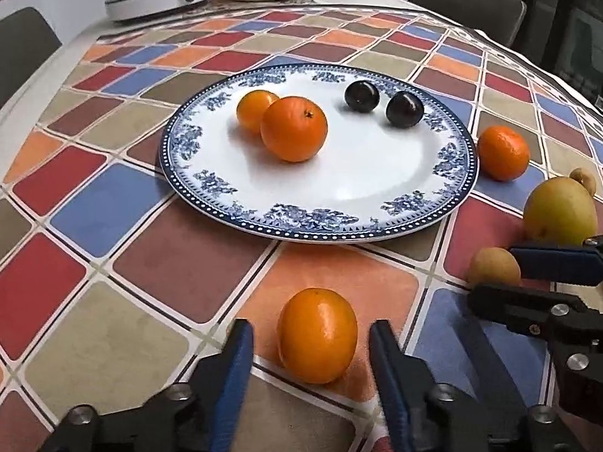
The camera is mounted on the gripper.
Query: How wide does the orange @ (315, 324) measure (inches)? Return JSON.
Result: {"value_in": 1.1}
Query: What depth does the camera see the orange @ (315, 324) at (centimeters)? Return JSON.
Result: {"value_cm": 11.4}
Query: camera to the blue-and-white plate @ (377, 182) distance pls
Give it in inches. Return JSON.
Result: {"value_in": 7.8}
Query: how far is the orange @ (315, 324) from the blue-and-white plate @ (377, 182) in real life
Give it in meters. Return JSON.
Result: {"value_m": 0.113}
